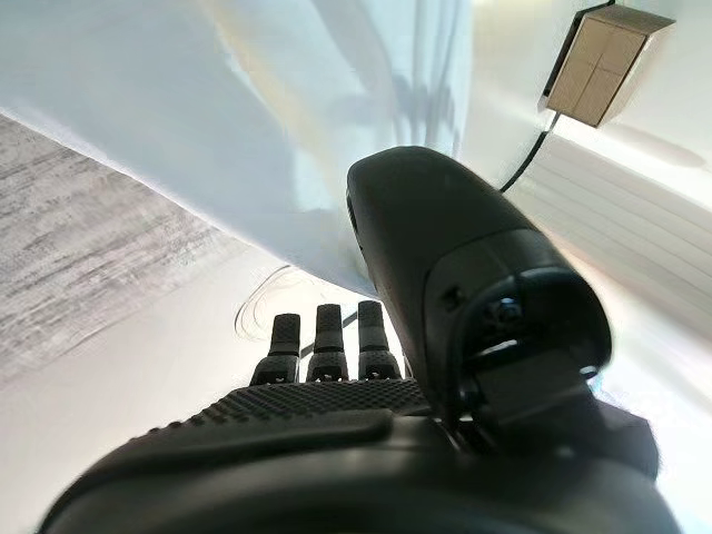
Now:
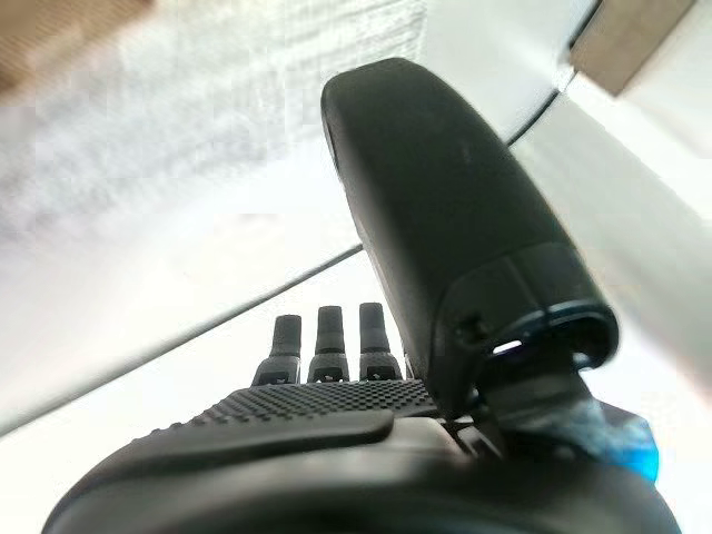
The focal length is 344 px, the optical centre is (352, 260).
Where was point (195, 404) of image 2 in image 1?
hidden
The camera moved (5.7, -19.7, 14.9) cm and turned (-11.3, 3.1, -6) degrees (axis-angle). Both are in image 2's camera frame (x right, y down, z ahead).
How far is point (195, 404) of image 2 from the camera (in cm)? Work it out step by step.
Match in image 1: hidden, so can't triangulate
Estimated depth ≈ 197.7 cm
